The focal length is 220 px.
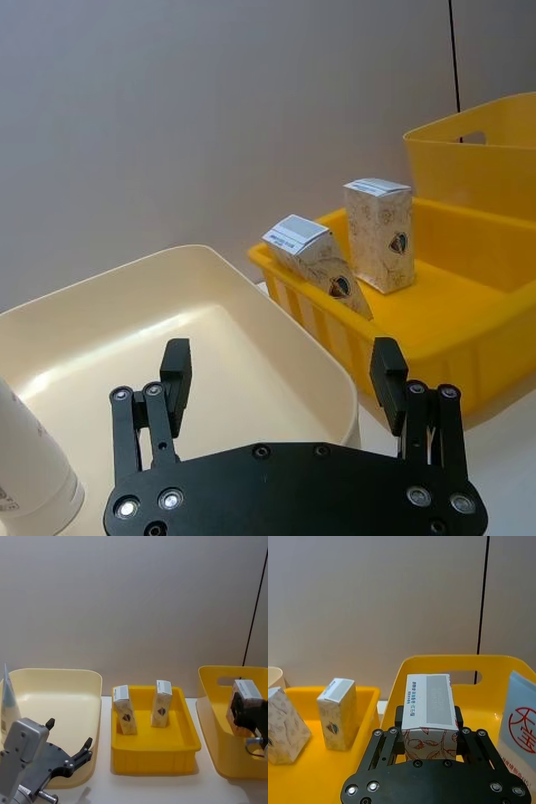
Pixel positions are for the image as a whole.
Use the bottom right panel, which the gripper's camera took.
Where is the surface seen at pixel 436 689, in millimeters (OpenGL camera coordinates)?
(25, -14, -161)

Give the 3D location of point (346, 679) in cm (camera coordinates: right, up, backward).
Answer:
(-8.9, -1.6, -35.5)

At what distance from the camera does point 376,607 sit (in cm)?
39.5

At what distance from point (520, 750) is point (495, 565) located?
28.5 cm

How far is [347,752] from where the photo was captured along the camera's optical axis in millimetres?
352

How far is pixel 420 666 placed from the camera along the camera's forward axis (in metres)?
0.40

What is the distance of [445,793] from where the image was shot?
0.10 m

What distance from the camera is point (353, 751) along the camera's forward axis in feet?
0.87

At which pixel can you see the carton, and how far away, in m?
(427, 698), 0.155 m

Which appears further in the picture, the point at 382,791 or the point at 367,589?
the point at 367,589

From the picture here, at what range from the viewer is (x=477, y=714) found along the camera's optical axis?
0.41 metres

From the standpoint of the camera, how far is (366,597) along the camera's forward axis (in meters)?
0.39

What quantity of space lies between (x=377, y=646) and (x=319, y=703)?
16.4 cm

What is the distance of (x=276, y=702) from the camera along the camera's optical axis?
1.077 feet

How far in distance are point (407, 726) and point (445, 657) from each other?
0.858 ft

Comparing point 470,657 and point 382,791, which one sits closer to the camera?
point 382,791

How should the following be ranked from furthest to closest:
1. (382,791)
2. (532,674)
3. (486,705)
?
(486,705)
(532,674)
(382,791)

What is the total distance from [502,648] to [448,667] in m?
0.11
